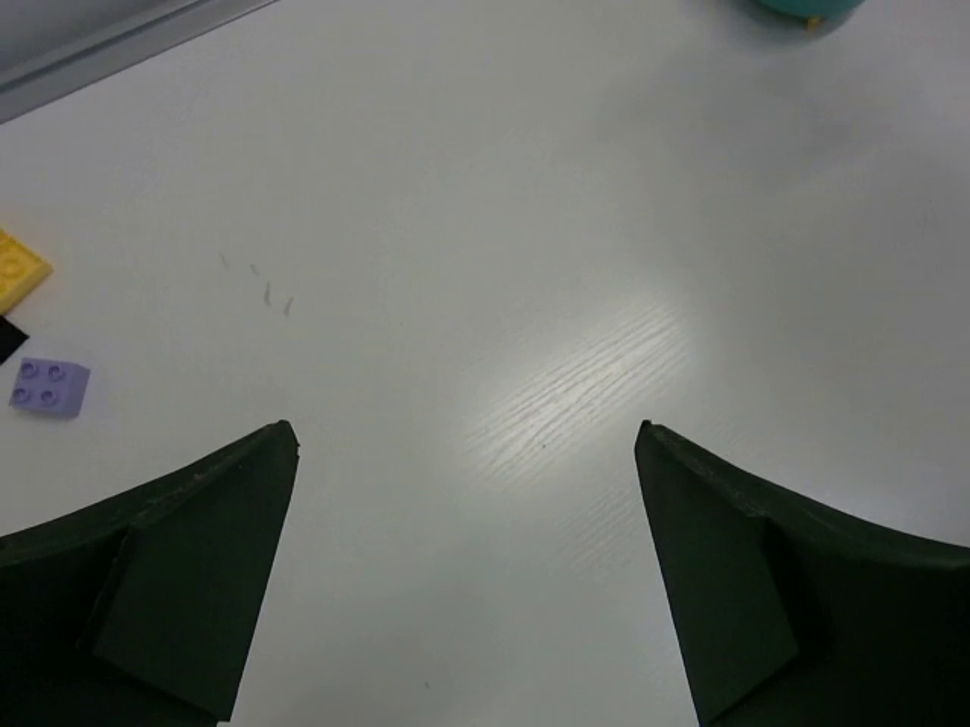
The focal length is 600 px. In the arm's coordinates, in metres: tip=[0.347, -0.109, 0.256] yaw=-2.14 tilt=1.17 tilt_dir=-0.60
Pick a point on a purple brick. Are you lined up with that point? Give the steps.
Purple brick: at (49, 383)
Going straight down, the gripper lands at: (455, 507)
Error right in the picture: about -0.251 m
Error up in the picture: about 0.073 m
Picture right, in the arm's axes = (cos(yaw), sin(yaw)) = (cos(-2.14), sin(-2.14)) = (-0.539, -0.842)
Picture up, in the arm's axes = (-sin(yaw), cos(yaw)) = (0.842, -0.539)
Move = error right * picture right + error up * picture up = -0.251 * (-0.539, -0.842) + 0.073 * (0.842, -0.539) = (0.197, 0.172) m
Target = tip + move = (0.347, -0.109) + (0.197, 0.172) = (0.544, 0.063) m
Length of the move = sqrt(0.197^2 + 0.172^2) = 0.262 m
Lined up (within 0.02 m)? 0.262 >= 0.02, so no
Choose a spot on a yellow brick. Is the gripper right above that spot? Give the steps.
Yellow brick: at (17, 270)
Going straight down, the gripper lands at: (455, 507)
Error right in the picture: about -0.290 m
Error up in the picture: about 0.152 m
Picture right, in the arm's axes = (cos(yaw), sin(yaw)) = (cos(-2.14), sin(-2.14)) = (-0.539, -0.842)
Picture up, in the arm's axes = (-sin(yaw), cos(yaw)) = (0.842, -0.539)
Move = error right * picture right + error up * picture up = -0.290 * (-0.539, -0.842) + 0.152 * (0.842, -0.539) = (0.284, 0.162) m
Target = tip + move = (0.347, -0.109) + (0.284, 0.162) = (0.631, 0.053) m
Length of the move = sqrt(0.284^2 + 0.162^2) = 0.327 m
Lined up (within 0.02 m)? 0.327 >= 0.02, so no
